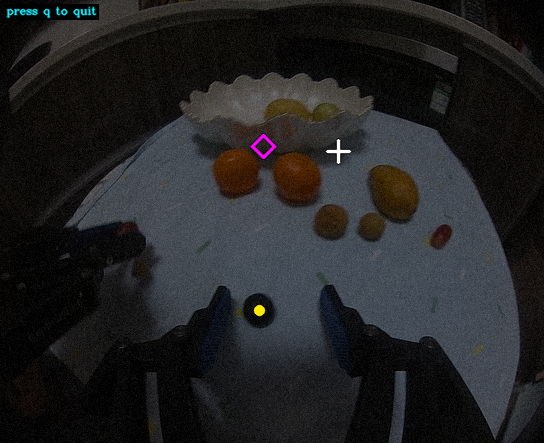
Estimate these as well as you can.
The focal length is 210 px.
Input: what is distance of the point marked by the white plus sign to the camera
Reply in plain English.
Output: Looking through the camera, the point marked by the white plus sign is about 256 mm away.
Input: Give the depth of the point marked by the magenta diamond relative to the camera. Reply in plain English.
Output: Looking through the camera, the point marked by the magenta diamond is about 220 mm away.
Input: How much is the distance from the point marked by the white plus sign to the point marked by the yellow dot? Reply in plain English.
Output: The distance separating the point marked by the white plus sign and the point marked by the yellow dot is roughly 228 mm.
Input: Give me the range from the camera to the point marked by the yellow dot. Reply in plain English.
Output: From the lens, the point marked by the yellow dot is about 121 mm away.
